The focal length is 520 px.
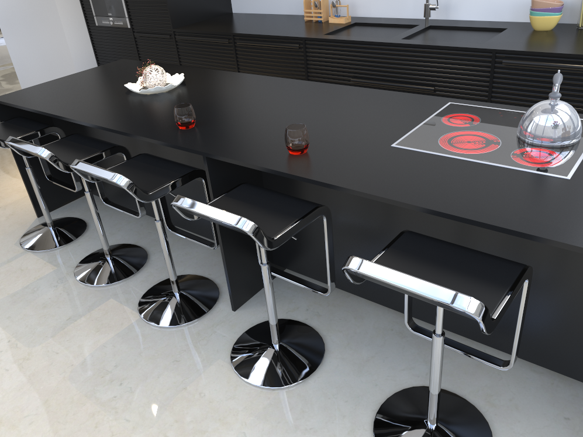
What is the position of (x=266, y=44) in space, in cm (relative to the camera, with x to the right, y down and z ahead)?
(-20, -140, 419)

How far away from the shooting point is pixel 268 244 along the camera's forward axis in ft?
5.60

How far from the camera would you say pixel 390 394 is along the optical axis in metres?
2.05

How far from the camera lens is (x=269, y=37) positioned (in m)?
4.15

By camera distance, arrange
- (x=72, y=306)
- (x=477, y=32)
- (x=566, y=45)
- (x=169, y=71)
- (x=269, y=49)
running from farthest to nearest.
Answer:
(x=269, y=49) → (x=477, y=32) → (x=169, y=71) → (x=566, y=45) → (x=72, y=306)

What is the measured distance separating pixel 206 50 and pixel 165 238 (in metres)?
2.72

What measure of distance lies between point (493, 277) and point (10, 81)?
770cm

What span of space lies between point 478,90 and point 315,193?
1653mm

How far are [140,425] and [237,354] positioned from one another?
49 cm

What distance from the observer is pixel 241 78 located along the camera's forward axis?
10.2 ft

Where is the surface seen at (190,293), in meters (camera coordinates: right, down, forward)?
(-0.51, 0.38, 2.64)

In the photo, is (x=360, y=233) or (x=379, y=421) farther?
(x=360, y=233)

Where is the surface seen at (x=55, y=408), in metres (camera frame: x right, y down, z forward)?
(-0.98, 0.79, 2.15)

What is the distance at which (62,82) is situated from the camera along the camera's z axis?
11.2ft

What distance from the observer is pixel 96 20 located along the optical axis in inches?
215

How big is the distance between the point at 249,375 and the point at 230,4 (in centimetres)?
423

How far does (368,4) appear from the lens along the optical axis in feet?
14.4

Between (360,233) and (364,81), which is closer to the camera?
(360,233)

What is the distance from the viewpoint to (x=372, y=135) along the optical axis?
7.01 ft

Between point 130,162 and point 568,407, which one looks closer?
point 568,407

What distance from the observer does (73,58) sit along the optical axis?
558 centimetres

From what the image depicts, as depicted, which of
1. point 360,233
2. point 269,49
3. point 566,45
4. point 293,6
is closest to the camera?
point 360,233

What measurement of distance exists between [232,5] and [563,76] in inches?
136
